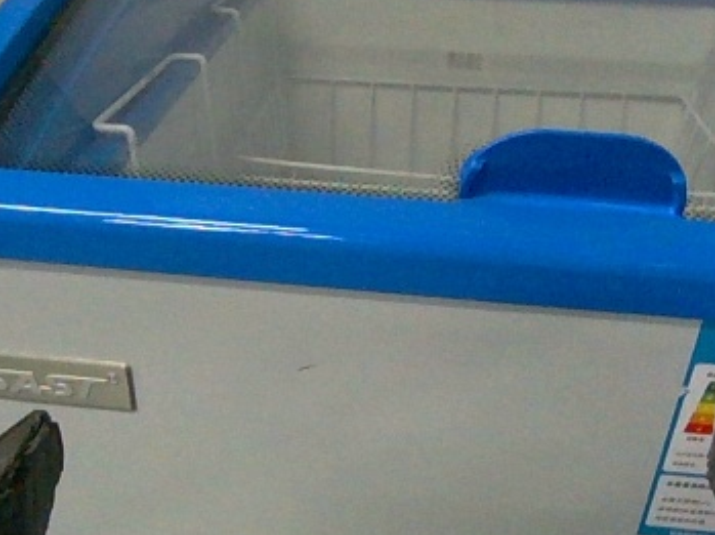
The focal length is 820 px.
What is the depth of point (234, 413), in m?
0.32
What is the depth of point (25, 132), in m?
0.35
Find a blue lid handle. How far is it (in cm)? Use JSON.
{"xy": [572, 169], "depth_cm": 28.3}
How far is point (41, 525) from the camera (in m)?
0.10
